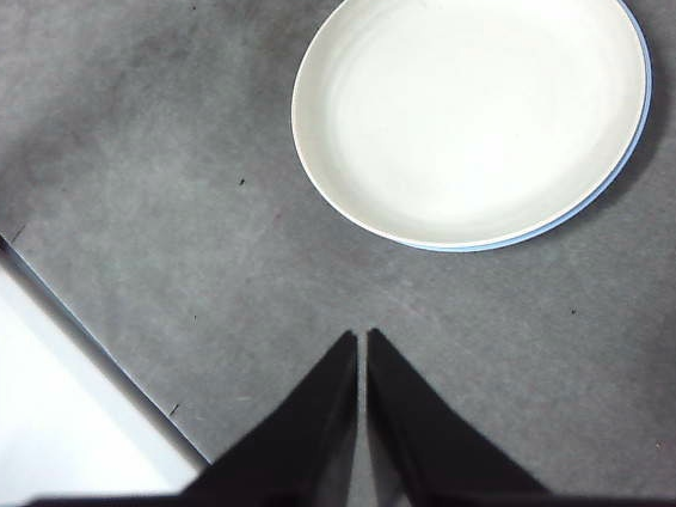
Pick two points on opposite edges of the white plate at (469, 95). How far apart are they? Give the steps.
Physical size ≈ 21.0 cm
Edge pixels: (293, 98), (650, 98)
Size in the image = 650 - 293 = 357 px
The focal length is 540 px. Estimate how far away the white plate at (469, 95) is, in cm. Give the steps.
Distance = focal length × physical size / size in the image = 540 × 21.0 / 357 = 31.8 cm
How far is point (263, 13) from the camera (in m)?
0.433
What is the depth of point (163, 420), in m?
0.346
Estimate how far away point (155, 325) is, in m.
0.371
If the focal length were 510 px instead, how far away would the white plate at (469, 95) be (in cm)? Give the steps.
Distance = focal length × physical size / size in the image = 510 × 21.0 / 357 = 30.0 cm
